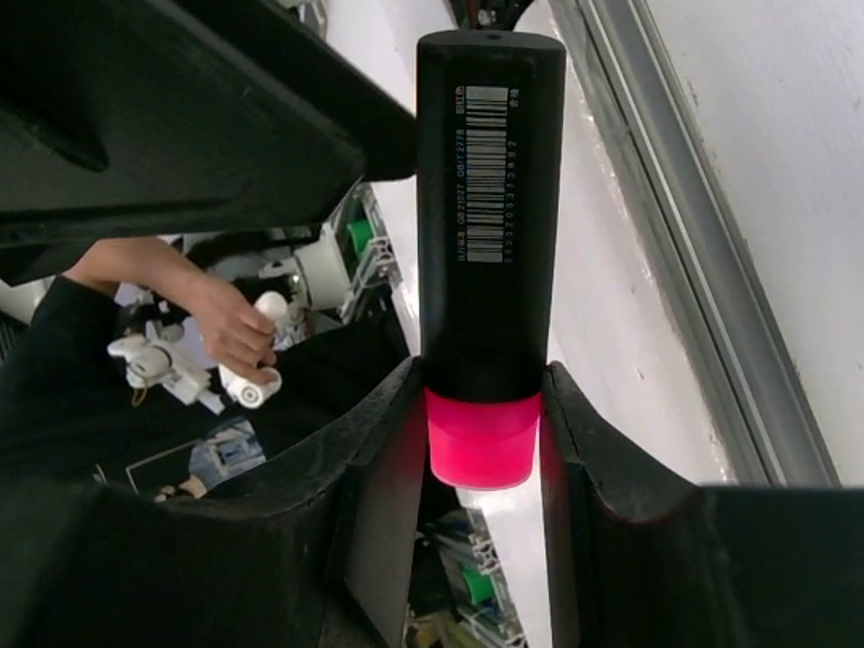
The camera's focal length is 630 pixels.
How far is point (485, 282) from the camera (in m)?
0.12
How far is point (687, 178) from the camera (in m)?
0.32
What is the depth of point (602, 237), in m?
0.38
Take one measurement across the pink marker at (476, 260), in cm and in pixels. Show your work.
True size ≈ 2.6 cm
Endpoints: (420, 260), (552, 260)
Apparent size = 552 − 420 = 132 px
